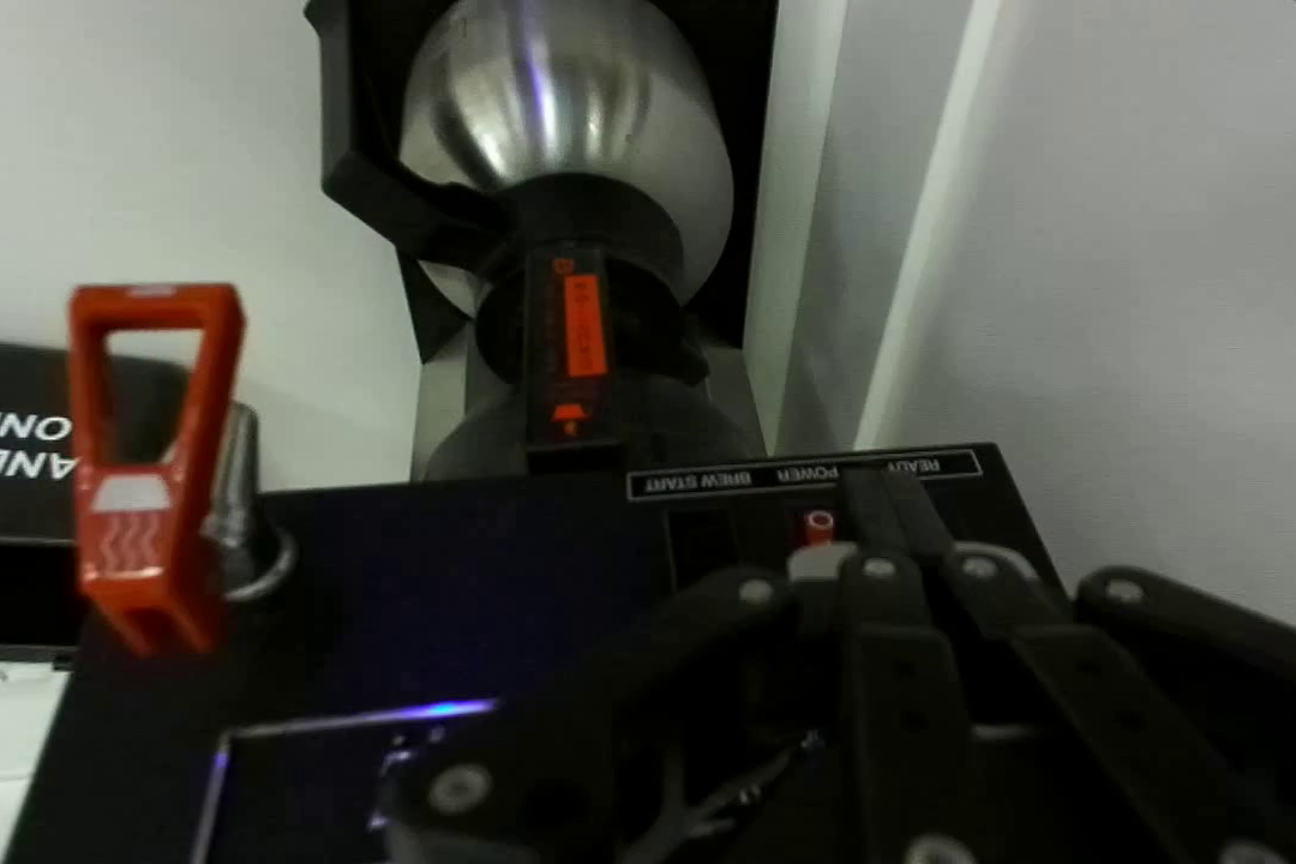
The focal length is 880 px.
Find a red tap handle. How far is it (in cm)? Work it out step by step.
Position in the image: (139, 502)
Opposite edges: (156, 285), (156, 649)
Apparent span = 649 - 285 = 364 px
Physical span ~ 6.5 cm
Depth = focal length * physical span / apparent span = 880 * 6.5 / 364 = 15.7 cm
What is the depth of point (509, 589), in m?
0.187
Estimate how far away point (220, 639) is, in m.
0.166
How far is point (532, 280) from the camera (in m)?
0.271
